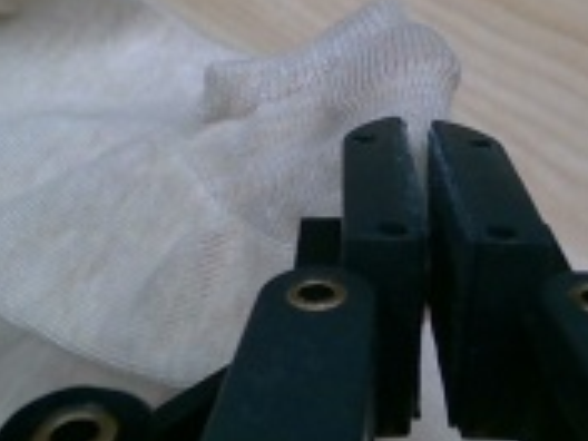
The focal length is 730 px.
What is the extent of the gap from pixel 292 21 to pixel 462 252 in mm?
169

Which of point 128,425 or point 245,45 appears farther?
point 245,45

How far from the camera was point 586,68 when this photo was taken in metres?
0.211

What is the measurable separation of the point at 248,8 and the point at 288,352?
0.189 metres

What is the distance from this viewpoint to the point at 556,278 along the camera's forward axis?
71mm

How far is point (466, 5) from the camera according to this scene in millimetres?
230

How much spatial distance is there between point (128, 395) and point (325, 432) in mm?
19

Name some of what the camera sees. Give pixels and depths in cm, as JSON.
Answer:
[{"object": "sock", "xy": [15, 158], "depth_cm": 14.0}]

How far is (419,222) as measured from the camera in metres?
0.078

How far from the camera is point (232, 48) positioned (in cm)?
22.3

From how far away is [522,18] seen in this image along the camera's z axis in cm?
22.5

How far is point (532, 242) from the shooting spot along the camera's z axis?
0.236 ft

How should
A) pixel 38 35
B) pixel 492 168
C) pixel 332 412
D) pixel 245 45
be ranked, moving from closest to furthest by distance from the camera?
pixel 332 412 < pixel 492 168 < pixel 38 35 < pixel 245 45

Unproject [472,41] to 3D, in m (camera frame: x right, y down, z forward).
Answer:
(0.056, -0.056, 0.220)

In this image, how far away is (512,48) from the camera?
0.714 feet

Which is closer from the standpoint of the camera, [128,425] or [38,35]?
[128,425]

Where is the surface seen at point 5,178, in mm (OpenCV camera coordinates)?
(-52, -8, 135)
